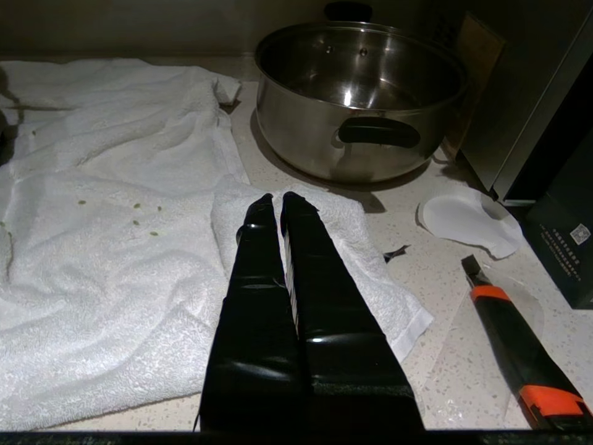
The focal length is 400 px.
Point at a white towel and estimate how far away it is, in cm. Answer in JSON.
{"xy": [102, 259], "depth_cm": 37.9}
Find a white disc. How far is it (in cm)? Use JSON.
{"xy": [467, 219], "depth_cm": 43.6}
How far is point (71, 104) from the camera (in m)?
0.567
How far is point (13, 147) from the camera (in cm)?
49.6
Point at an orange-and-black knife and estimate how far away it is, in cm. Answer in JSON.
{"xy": [522, 358], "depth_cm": 31.1}
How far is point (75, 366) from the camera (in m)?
0.304
